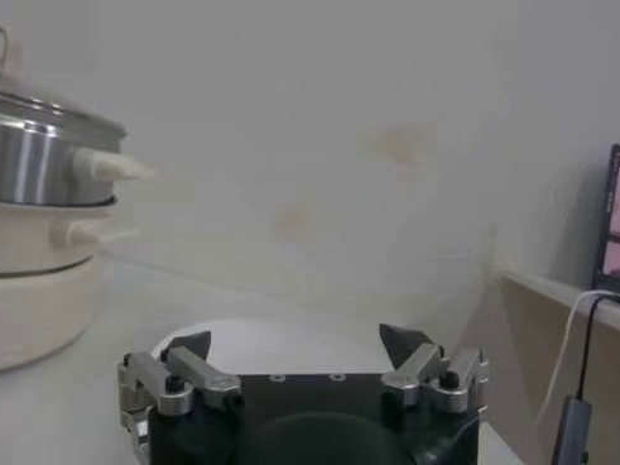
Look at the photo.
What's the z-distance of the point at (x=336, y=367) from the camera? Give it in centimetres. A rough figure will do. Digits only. 51
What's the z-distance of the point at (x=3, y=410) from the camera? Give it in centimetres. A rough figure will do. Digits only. 29
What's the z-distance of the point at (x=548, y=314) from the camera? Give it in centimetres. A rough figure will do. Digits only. 81
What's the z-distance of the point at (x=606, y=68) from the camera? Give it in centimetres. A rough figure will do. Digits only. 77
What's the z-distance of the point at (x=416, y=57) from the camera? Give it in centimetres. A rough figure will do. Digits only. 73
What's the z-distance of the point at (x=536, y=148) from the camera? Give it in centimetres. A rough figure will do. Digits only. 78
